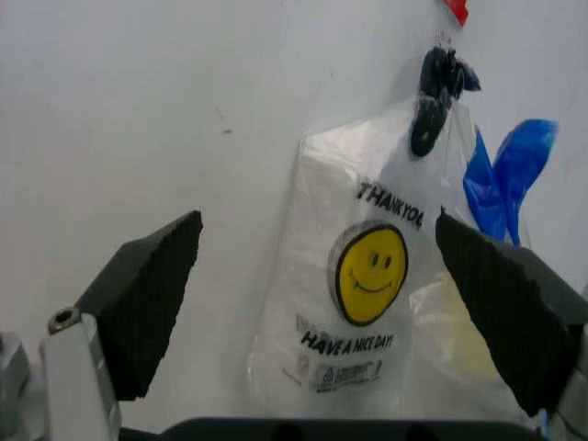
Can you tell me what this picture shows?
A gripper with two dark, ridged fingers is over a pale surface where a translucent plastic bag with a yellow smiley face lies beside some black and blue crumpled pieces.

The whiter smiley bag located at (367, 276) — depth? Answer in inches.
16.1 in.

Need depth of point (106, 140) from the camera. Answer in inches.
14.2 in.

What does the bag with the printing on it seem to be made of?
It seems to be made of thin, translucent plastic.

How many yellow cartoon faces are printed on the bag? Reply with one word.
One

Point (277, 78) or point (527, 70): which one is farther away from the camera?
Point (527, 70).

